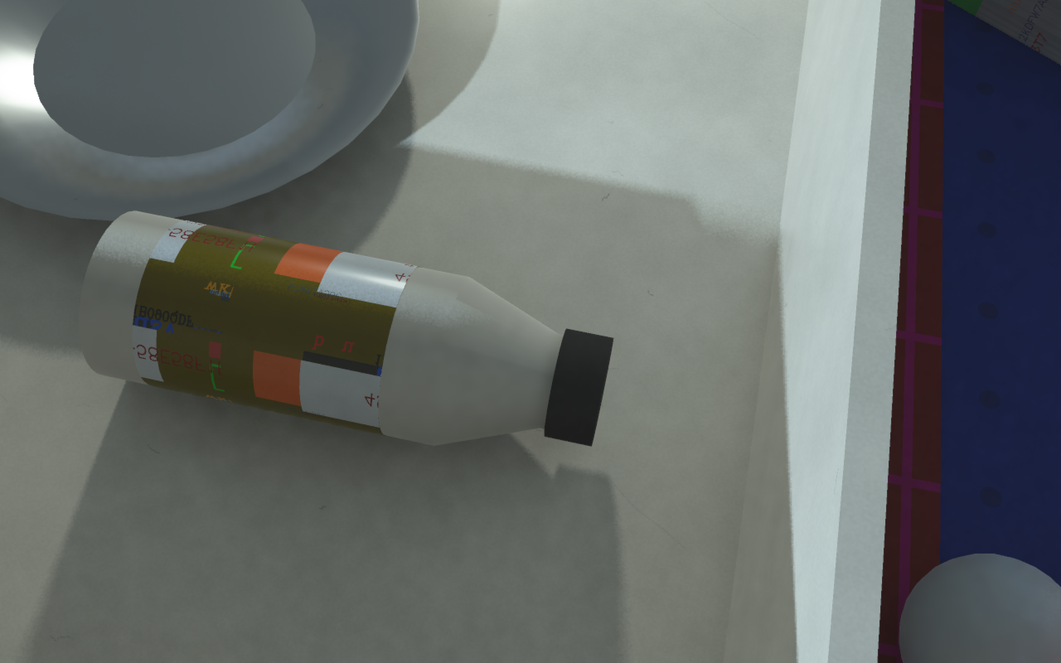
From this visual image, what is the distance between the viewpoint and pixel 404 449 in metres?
0.32

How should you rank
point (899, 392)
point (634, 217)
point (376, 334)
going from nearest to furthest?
point (376, 334), point (899, 392), point (634, 217)

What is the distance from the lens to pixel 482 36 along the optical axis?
40.5 cm

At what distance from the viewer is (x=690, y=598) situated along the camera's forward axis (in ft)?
0.98

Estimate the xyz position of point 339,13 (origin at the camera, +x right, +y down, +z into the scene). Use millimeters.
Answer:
(-68, -113, 397)

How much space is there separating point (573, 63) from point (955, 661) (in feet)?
0.78

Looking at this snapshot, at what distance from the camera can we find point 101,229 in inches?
14.01

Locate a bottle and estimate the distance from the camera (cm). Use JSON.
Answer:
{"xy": [331, 336], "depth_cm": 28.6}

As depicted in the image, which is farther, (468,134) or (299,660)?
(468,134)

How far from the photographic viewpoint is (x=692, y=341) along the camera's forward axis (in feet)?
1.11

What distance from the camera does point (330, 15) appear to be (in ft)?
1.31

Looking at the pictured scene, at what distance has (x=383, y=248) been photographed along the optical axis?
35.5 cm

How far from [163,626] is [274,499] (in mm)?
43

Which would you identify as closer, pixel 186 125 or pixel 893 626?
pixel 893 626

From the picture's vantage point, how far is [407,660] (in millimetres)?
287

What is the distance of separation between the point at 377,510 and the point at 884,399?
0.16 m

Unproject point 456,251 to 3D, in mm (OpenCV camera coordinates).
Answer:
(-24, -25, 355)

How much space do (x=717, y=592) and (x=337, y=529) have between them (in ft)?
0.34
